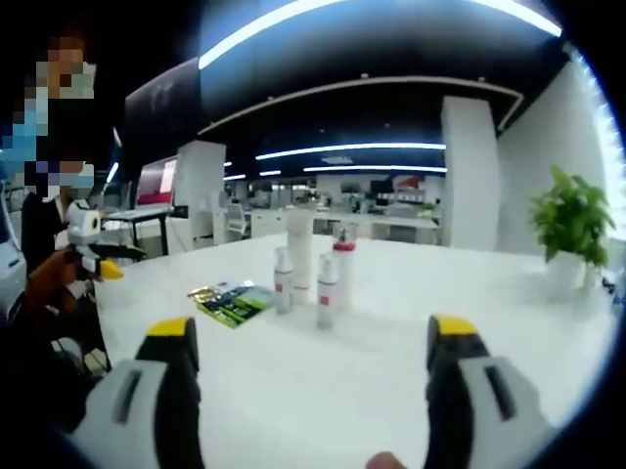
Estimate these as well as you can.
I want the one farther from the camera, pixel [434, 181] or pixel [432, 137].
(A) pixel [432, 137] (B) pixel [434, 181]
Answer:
B
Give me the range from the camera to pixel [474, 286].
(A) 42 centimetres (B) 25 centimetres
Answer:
A
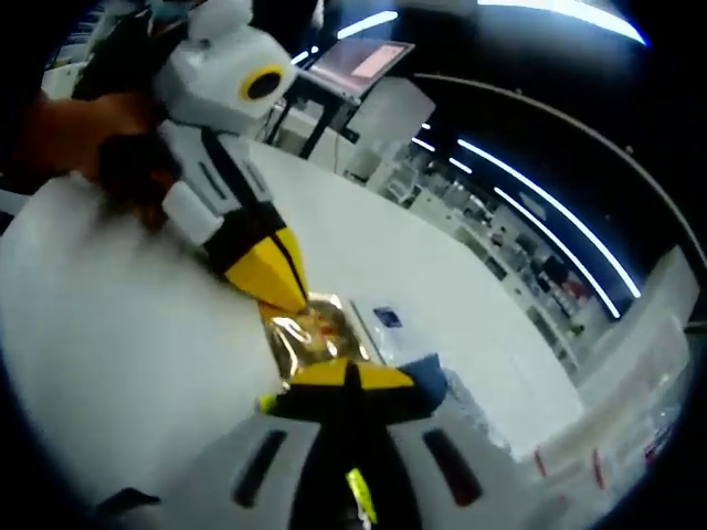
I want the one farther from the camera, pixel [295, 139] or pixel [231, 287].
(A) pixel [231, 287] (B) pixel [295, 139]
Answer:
B
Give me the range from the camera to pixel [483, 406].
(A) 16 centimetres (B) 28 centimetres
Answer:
A
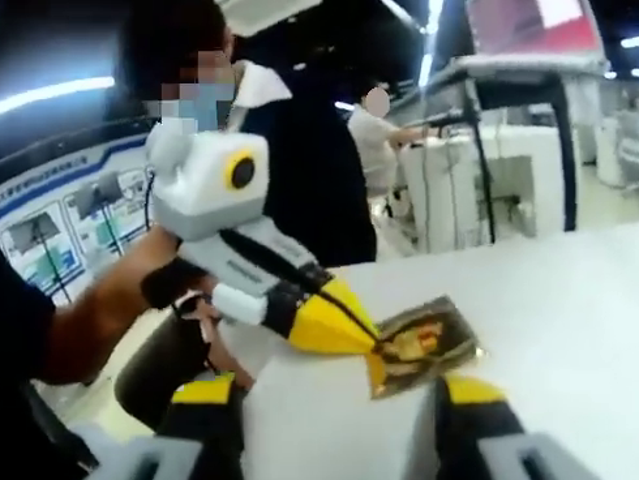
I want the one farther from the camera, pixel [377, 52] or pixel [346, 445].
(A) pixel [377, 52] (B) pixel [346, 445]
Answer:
A
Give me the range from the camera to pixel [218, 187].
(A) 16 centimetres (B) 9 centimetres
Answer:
A
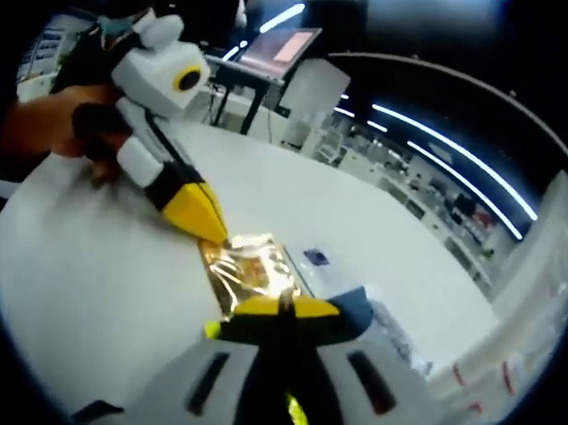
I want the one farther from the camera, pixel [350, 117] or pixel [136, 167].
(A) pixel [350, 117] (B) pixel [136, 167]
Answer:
A
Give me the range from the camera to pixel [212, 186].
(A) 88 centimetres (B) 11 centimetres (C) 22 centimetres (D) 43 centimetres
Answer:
C
